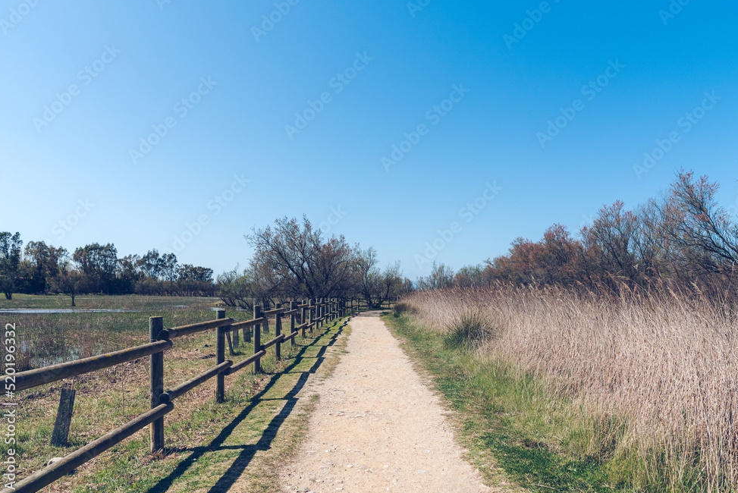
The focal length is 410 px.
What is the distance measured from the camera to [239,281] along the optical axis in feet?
99.8

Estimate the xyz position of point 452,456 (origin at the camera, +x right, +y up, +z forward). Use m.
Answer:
(0.98, -2.46, 4.82)

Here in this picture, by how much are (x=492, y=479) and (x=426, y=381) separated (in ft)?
16.1

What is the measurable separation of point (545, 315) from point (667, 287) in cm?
246

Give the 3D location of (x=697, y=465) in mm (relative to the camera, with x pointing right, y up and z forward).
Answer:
(3039, -2027, 3794)

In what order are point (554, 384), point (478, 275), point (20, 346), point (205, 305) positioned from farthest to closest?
point (205, 305) > point (478, 275) > point (20, 346) > point (554, 384)

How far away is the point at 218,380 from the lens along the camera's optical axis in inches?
279

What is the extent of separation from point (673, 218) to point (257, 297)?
26.7m

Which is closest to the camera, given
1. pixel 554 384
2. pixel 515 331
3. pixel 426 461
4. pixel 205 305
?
pixel 426 461

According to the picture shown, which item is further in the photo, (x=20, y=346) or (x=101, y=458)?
(x=20, y=346)

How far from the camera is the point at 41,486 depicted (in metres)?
2.94

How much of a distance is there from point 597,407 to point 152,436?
5.31 m

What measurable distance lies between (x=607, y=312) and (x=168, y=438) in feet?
25.4

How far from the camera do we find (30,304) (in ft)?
134

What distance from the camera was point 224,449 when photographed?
4922 millimetres

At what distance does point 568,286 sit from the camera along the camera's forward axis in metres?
13.6

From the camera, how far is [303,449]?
5.02 m

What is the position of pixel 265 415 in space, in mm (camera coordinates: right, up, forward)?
(-1589, -2607, 6381)

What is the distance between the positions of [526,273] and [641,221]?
18.6ft

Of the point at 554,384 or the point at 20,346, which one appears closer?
the point at 554,384

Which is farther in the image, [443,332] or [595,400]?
[443,332]

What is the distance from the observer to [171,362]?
12370 mm

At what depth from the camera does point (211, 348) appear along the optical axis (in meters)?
15.1
